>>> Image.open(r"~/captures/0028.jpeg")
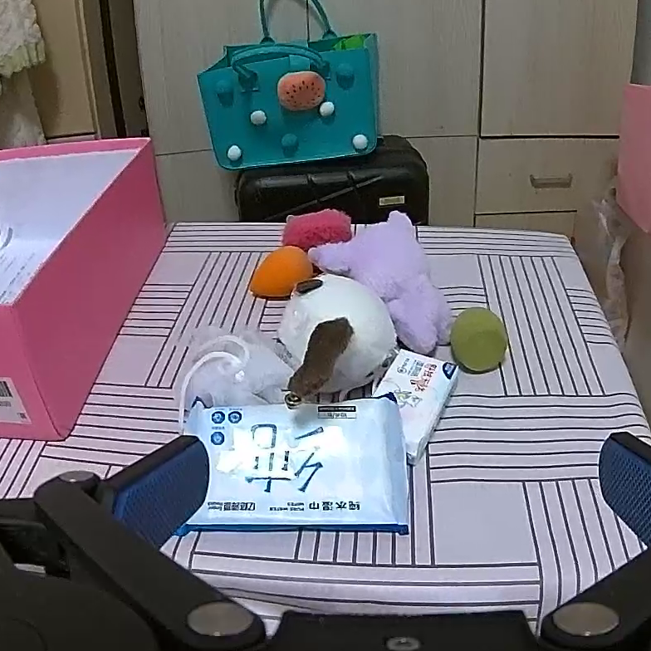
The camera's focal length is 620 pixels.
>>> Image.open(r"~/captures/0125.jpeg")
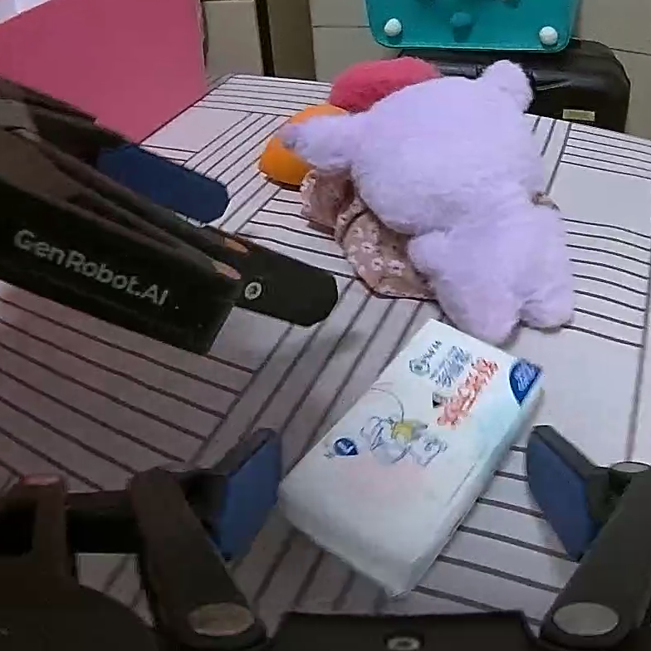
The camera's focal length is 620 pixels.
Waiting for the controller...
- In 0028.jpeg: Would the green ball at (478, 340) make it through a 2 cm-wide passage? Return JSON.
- {"result": false}
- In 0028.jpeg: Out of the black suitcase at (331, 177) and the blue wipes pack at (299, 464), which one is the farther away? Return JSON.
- {"result": "black suitcase"}
